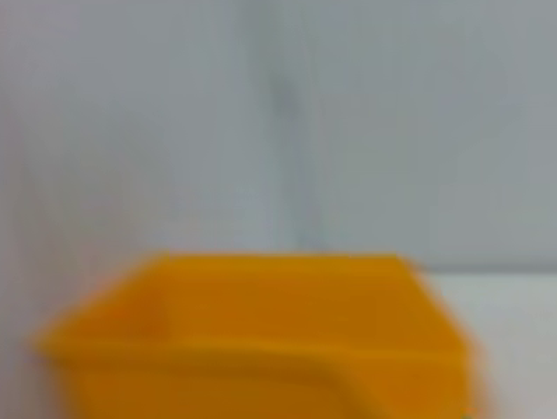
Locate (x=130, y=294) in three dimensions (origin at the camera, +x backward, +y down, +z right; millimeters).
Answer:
(-562, 56, -97)

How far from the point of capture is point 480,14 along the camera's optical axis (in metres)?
0.740

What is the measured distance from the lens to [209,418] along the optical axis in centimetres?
43.7

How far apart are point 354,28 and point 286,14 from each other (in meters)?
0.068

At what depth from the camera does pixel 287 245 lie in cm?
87.5

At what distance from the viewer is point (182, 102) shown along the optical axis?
2.364 ft

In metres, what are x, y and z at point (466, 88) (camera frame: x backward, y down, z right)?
(-0.764, -0.108, 0.168)

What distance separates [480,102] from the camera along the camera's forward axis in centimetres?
76.4

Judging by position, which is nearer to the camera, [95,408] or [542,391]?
[95,408]

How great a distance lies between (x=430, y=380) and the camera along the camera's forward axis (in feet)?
1.596

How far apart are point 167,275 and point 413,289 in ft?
0.534

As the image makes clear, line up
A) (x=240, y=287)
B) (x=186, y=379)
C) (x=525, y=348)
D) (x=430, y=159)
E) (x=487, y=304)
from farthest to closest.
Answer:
(x=430, y=159)
(x=487, y=304)
(x=525, y=348)
(x=240, y=287)
(x=186, y=379)

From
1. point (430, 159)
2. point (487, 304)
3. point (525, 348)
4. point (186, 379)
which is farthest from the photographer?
point (430, 159)

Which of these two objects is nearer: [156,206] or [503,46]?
[156,206]

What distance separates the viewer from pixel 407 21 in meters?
0.763

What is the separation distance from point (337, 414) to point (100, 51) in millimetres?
331

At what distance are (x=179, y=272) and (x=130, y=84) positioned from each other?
0.546 ft

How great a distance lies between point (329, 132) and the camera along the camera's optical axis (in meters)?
0.821

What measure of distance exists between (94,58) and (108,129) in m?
0.052

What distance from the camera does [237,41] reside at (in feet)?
2.697

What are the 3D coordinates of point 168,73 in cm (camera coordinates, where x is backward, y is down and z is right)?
(-70.1, -11.3, -9.1)

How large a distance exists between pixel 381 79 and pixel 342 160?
0.089 metres

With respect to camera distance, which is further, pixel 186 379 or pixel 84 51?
pixel 84 51
